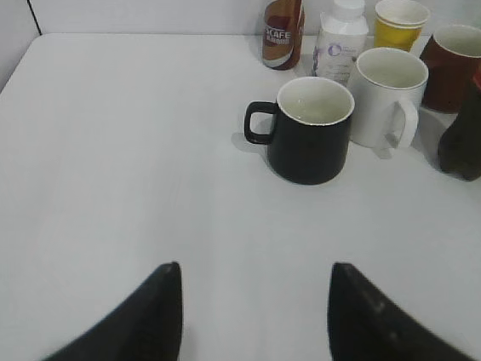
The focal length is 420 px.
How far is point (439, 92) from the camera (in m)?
0.54
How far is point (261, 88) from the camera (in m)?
0.58
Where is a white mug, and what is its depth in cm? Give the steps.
Position in the image: (389, 77)
Edges: (373, 147), (394, 49)
Apparent span = sqrt((394 - 373)**2 + (147 - 49)**2) = 100 px
Real span ~ 11.7 cm
Distance = focal length * real span / apparent span = 420 * 11.7 / 100 = 49.1 cm
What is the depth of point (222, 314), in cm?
35.9
